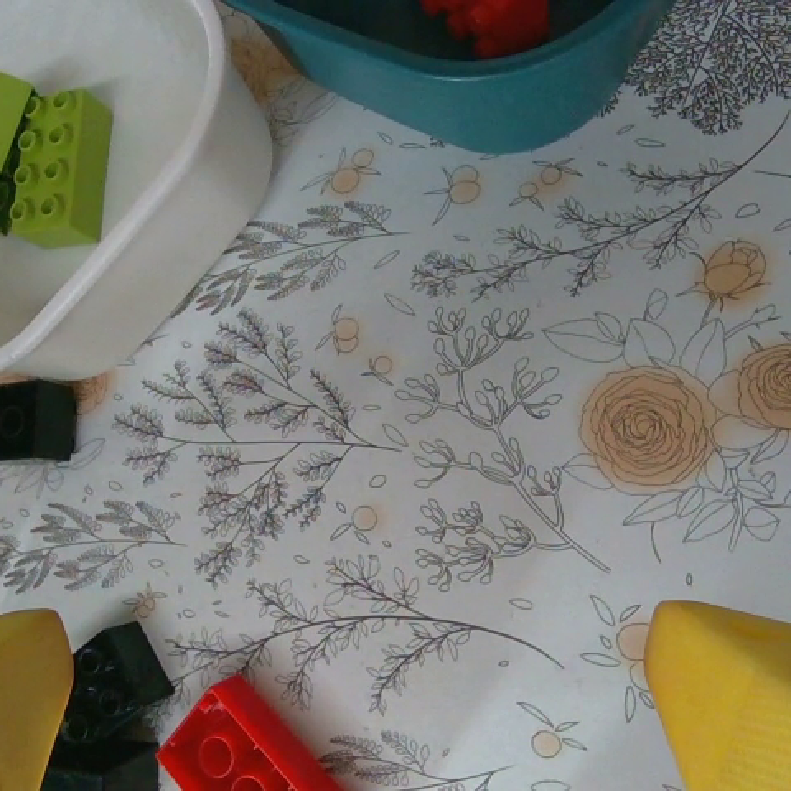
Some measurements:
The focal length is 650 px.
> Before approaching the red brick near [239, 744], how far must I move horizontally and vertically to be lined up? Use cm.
3.7 to the left; 11.7 down
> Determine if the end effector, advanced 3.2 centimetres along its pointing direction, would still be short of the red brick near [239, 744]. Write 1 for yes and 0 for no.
1
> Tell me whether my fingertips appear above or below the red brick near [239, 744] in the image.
above
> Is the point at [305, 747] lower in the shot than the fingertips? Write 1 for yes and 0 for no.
1
